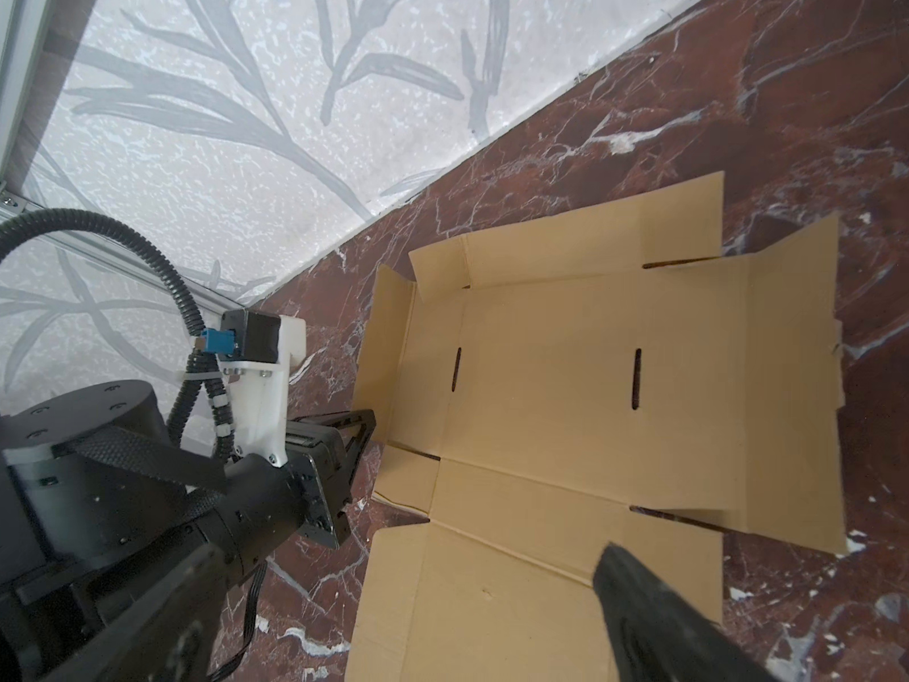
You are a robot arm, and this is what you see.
In this image, how far are the gripper's fingertips from the box located at (591, 370)?
=> ~0.238 m
